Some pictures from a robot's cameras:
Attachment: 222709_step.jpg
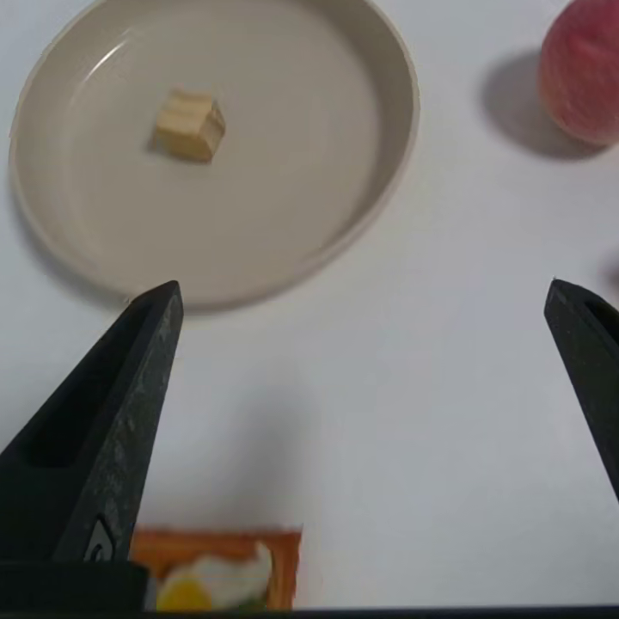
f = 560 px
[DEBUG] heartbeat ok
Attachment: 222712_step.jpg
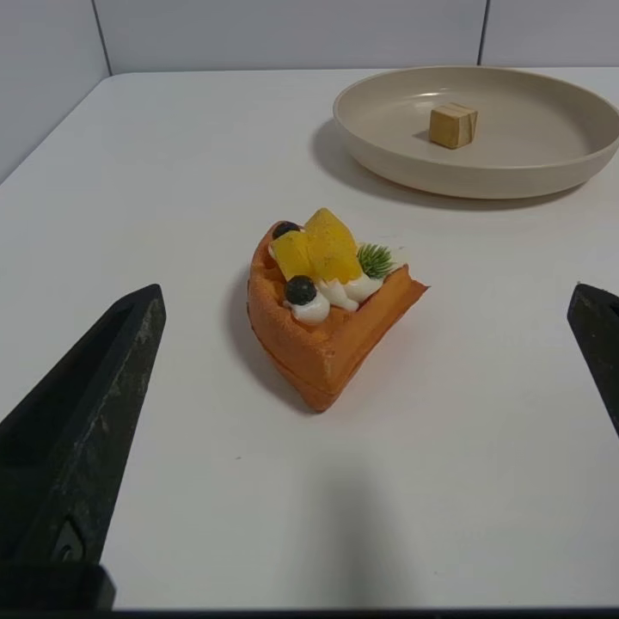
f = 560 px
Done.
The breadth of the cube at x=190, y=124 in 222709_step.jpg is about 0.04 m.
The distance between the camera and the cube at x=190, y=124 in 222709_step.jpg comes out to 0.29 m.
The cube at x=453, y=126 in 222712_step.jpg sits 0.42 m from the camera.
